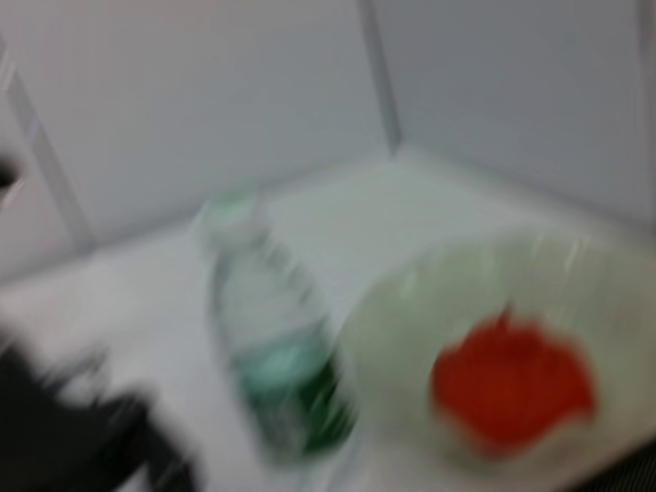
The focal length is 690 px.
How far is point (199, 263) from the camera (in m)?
0.719
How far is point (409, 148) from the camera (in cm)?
89.6
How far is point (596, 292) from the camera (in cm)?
46.6
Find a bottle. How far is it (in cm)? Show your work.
Location: (267, 312)
Endpoints: (226, 196), (319, 457)
Span in pixels = sqrt((319 - 226)^2 + (457 - 196)^2) = 277 px
Real span ≈ 15.1 cm
Distance = focal length * real span / span in pixels = 690 * 15.1 / 277 = 37.6 cm
